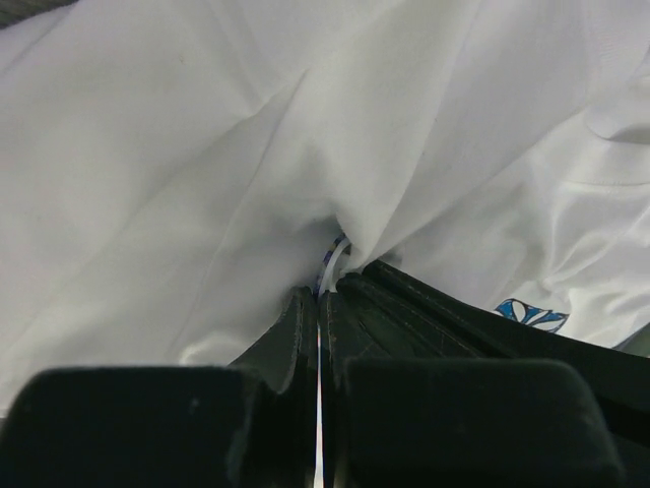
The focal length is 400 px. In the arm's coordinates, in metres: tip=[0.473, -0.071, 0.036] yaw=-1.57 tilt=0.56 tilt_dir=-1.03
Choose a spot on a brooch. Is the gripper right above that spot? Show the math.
Brooch: pixel (332, 262)
Going straight down, the gripper lands at: (301, 275)
Error right in the image ≈ 0.010 m
Error up in the image ≈ 0.007 m
Image right, in the arm's axes = (cos(yaw), sin(yaw)) = (cos(-1.57), sin(-1.57)) = (0.001, -1.000)
Image up, in the arm's axes = (-sin(yaw), cos(yaw)) = (1.000, 0.001)
Move = error right × image right + error up × image up = 0.010 × (0.001, -1.000) + 0.007 × (1.000, 0.001) = (0.007, -0.010) m
Target = tip + move = (0.473, -0.071) + (0.007, -0.010) = (0.480, -0.081) m
Distance to move = √(0.007² + (-0.010)²) = 0.012 m
Lined up (within 0.02 m)? 0.012 < 0.02, so yes
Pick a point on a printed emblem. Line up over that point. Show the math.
Printed emblem: pixel (530, 313)
Going straight down, the gripper lands at: (301, 275)
Error right in the image ≈ 0.168 m
Error up in the image ≈ -0.090 m
Image right, in the arm's axes = (cos(yaw), sin(yaw)) = (cos(-1.57), sin(-1.57)) = (0.001, -1.000)
Image up, in the arm's axes = (-sin(yaw), cos(yaw)) = (1.000, 0.001)
Move = error right × image right + error up × image up = 0.168 × (0.001, -1.000) + (-0.090) × (1.000, 0.001) = (-0.090, -0.168) m
Target = tip + move = (0.473, -0.071) + (-0.090, -0.168) = (0.383, -0.239) m
Distance to move = √((-0.090)² + (-0.168)²) = 0.191 m
Lined up before moving (within 0.02 m)? 0.191 ≥ 0.02, so no
